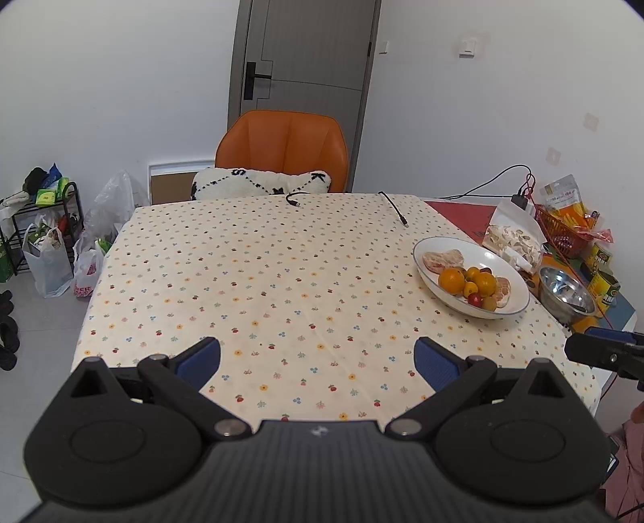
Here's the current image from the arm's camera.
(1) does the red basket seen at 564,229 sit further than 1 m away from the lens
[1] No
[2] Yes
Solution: 1
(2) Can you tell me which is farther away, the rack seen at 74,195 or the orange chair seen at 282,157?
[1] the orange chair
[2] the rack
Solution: 2
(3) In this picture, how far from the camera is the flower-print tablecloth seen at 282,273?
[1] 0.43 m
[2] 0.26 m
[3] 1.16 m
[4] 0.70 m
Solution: 1
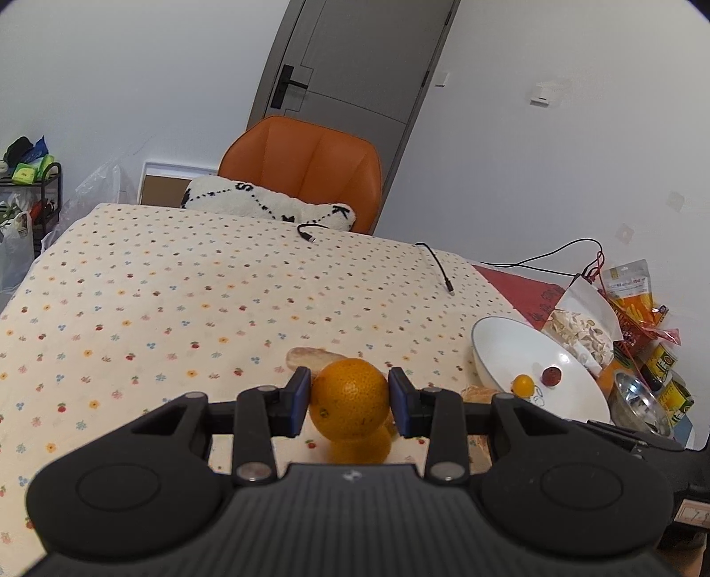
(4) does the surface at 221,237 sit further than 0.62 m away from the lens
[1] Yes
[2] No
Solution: 2
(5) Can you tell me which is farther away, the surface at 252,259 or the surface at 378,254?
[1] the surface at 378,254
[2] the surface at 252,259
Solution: 1
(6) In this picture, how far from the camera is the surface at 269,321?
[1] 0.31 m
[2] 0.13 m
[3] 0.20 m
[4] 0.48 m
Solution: 1
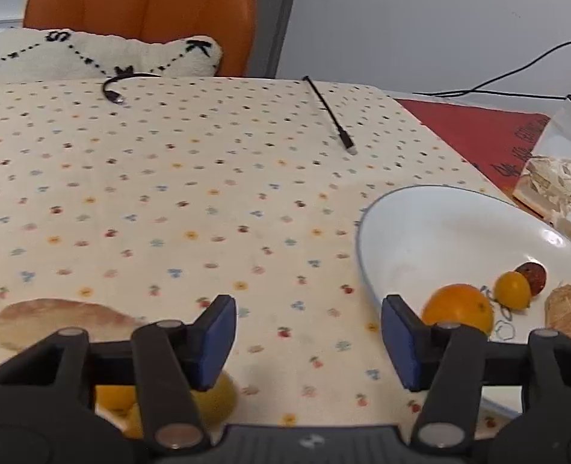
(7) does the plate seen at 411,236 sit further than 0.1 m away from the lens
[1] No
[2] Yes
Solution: 2
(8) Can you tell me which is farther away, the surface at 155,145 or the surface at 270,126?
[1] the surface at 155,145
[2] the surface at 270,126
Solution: 2
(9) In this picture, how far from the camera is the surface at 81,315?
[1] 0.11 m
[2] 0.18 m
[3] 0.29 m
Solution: 2
